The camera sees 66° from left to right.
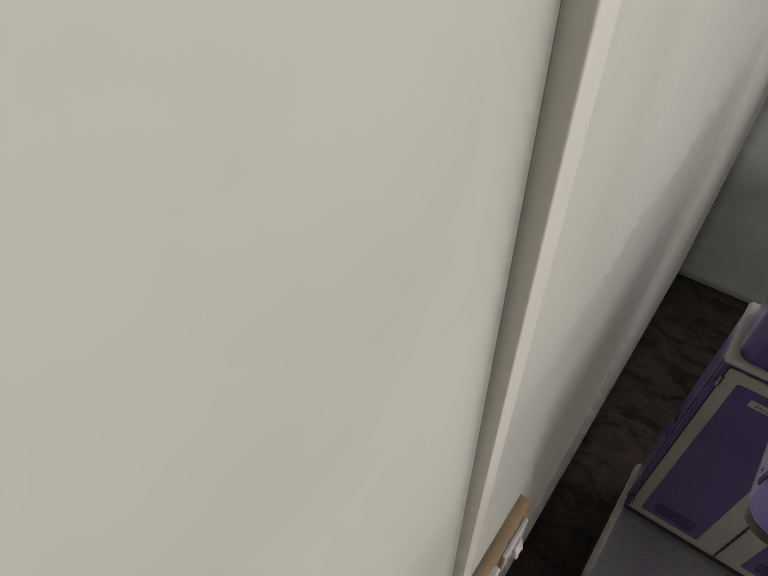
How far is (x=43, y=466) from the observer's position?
0.295 feet

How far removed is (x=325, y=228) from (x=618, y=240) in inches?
17.43

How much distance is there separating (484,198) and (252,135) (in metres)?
0.113

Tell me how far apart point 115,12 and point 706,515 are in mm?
1756

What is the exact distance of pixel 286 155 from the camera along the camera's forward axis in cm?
10.4

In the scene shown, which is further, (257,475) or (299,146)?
(257,475)

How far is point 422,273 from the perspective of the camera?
0.179m

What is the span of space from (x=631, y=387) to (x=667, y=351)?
0.780ft

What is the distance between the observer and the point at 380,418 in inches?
8.16

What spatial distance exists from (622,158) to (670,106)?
98 mm

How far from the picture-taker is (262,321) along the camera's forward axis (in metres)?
0.121

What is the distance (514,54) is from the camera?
0.163 meters

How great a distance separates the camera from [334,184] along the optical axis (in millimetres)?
120

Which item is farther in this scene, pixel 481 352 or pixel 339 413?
pixel 481 352

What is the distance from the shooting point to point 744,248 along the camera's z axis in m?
2.292

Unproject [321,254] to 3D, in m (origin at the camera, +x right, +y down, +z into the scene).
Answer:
(-0.013, -0.007, 0.128)

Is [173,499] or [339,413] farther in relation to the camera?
[339,413]

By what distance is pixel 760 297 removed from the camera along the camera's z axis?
2383mm

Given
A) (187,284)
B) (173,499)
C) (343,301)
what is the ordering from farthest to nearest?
(343,301) > (173,499) > (187,284)

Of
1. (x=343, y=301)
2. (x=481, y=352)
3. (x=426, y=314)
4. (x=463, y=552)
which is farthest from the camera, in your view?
(x=463, y=552)

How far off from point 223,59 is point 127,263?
0.105ft

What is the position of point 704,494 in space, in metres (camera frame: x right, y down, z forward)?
(0.776, 0.500, 1.442)

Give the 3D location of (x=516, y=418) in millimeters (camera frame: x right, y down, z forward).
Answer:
(108, 106, 485)
